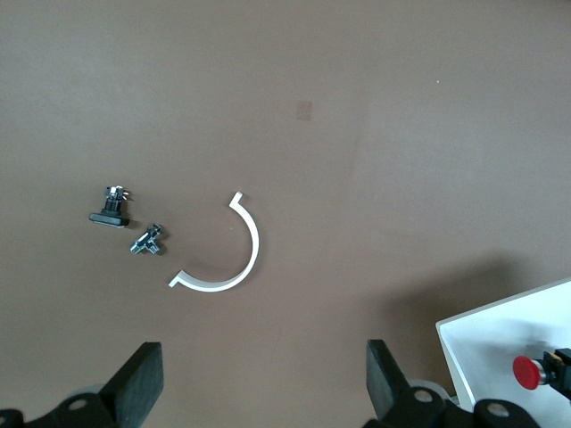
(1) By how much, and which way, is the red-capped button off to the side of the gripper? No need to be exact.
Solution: 302mm right
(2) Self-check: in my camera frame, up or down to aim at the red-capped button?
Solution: down
